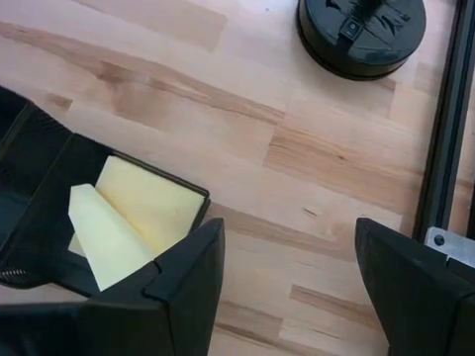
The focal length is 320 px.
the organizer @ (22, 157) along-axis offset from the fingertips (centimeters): 8
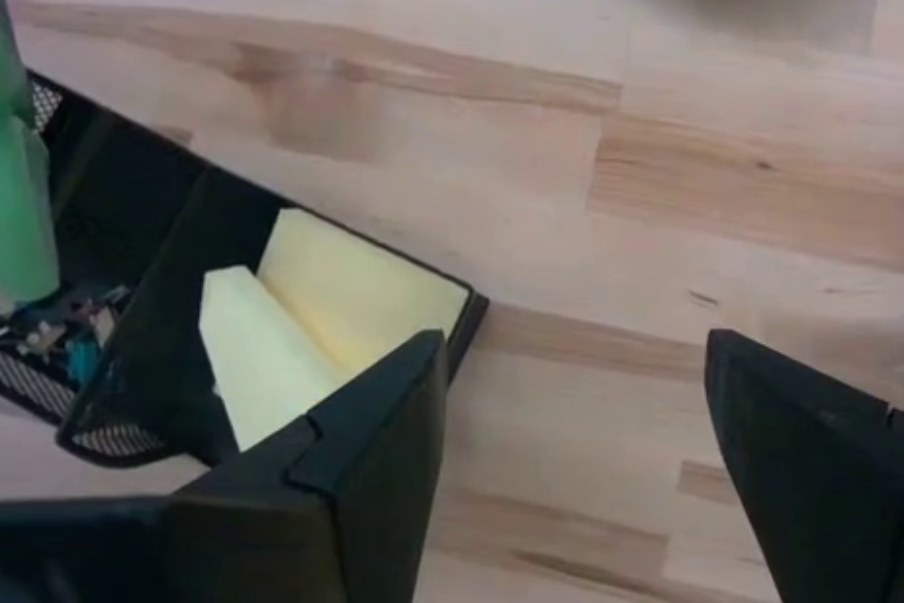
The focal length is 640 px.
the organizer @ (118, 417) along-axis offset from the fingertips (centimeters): 9
